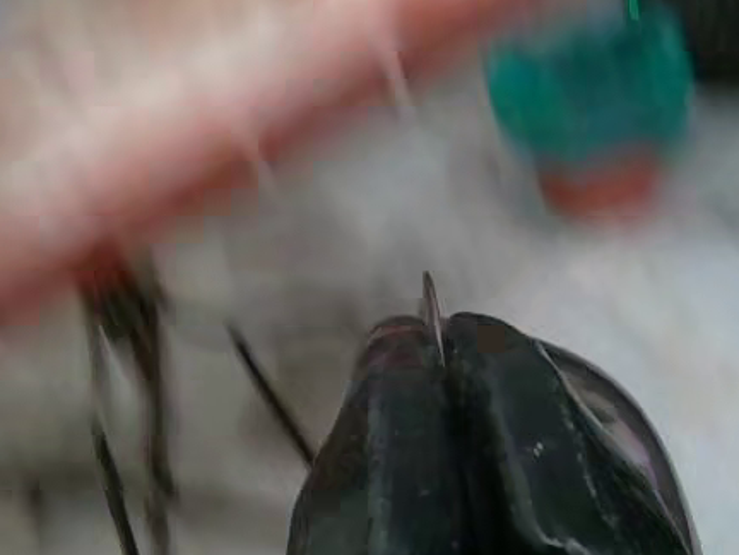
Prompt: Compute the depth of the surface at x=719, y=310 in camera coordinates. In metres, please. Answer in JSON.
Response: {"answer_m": 0.88}

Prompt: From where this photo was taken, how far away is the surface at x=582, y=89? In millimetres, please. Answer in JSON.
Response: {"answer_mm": 891}

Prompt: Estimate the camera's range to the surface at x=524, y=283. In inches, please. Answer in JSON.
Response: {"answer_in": 39}

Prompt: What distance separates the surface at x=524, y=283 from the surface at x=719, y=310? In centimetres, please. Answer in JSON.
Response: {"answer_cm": 25}

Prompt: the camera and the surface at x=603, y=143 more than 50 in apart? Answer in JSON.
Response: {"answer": false}

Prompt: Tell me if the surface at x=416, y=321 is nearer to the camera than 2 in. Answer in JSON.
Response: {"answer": false}

